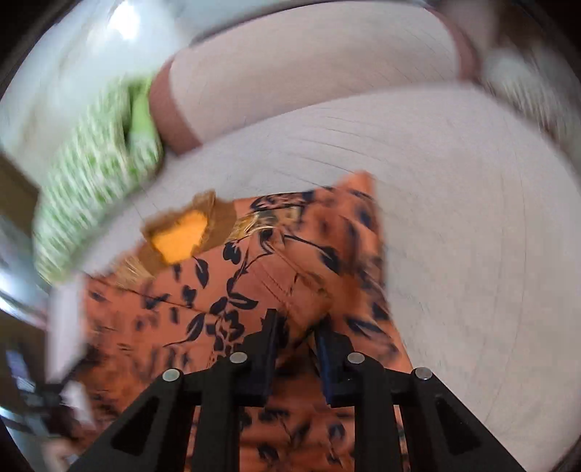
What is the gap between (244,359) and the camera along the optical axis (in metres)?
0.074

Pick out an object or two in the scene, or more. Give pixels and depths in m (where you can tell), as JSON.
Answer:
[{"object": "garment", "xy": [254, 276]}, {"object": "backrest", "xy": [309, 73], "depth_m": 0.295}, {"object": "collar", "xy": [182, 236], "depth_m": 0.222}]

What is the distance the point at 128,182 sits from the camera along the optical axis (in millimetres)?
307

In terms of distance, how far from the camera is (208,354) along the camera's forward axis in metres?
0.145

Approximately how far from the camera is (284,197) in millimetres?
204

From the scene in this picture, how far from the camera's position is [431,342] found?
0.127 meters

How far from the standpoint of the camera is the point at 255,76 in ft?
0.970

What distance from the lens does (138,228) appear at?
0.286 meters

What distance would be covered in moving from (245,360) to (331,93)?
42.5 centimetres

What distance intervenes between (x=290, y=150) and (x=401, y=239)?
0.178 meters

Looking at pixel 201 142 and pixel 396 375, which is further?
pixel 201 142

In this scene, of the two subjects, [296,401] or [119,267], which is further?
[119,267]

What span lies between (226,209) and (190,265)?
69 millimetres

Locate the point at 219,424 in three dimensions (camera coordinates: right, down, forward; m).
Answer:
(-0.020, 0.046, 0.045)

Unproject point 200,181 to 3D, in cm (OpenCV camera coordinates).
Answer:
(-13.4, -10.5, 28.7)

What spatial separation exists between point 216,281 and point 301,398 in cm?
10.7

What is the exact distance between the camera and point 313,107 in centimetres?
31.1

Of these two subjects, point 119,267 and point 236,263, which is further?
point 119,267
